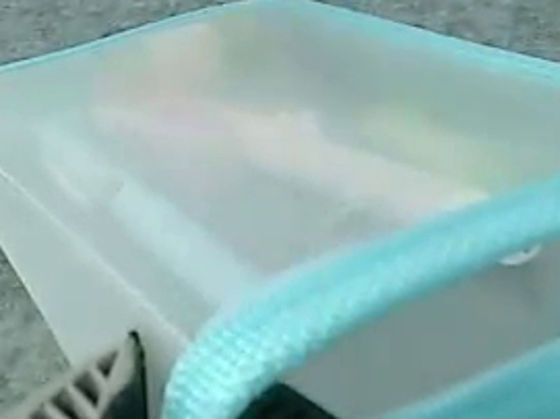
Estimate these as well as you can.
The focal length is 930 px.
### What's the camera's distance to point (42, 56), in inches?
12.3 inches

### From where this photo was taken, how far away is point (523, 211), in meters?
0.115 meters

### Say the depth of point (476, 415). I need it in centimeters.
13.1 centimeters

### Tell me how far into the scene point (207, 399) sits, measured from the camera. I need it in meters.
0.108 meters

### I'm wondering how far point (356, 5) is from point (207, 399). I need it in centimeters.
23.6 centimeters

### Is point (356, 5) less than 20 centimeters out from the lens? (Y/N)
N

